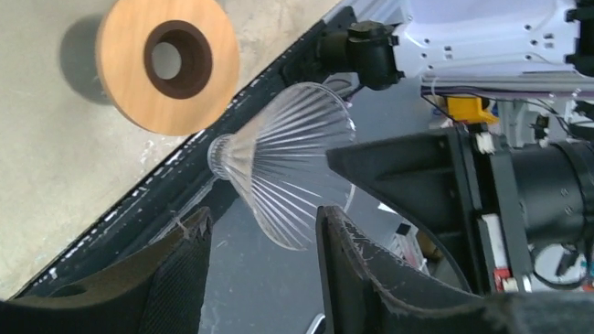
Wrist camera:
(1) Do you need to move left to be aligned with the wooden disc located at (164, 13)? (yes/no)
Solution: yes
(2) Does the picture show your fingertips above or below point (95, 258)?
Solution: above
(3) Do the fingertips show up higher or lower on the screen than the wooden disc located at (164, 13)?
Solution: lower
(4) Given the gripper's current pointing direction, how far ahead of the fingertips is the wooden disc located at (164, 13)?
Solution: 19.2 centimetres
